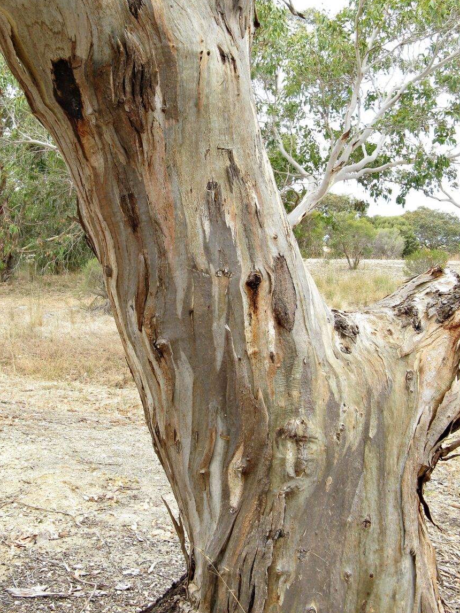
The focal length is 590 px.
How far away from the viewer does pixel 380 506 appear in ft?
4.61

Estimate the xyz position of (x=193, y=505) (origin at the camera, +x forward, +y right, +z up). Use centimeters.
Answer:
(150, -9, -50)

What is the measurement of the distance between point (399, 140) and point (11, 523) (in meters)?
9.50

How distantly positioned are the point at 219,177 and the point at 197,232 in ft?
0.45

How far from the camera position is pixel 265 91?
10.5 m

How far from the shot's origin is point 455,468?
12.8 feet

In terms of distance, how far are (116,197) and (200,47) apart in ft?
1.27

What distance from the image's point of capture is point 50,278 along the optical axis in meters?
13.6

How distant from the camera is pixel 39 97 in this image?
4.41 feet

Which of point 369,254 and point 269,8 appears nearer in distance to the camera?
point 269,8

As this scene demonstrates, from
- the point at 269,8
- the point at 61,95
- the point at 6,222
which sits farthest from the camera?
the point at 6,222

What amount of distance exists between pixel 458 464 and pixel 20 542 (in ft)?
9.26

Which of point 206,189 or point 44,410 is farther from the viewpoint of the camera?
point 44,410

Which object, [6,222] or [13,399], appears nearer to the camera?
[13,399]

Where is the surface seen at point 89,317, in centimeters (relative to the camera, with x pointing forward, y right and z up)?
(918, -221, -17)

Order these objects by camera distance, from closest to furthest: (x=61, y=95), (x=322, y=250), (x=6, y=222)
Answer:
(x=61, y=95) → (x=6, y=222) → (x=322, y=250)

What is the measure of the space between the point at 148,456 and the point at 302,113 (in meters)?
8.29

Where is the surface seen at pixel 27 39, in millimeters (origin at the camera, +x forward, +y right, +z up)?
(1250, -439, 579)

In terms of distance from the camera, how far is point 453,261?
19404 mm

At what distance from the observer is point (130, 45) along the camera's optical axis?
1.24m

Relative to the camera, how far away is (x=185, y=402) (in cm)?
141

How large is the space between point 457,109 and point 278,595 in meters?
10.8

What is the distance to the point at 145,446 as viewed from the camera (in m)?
4.20
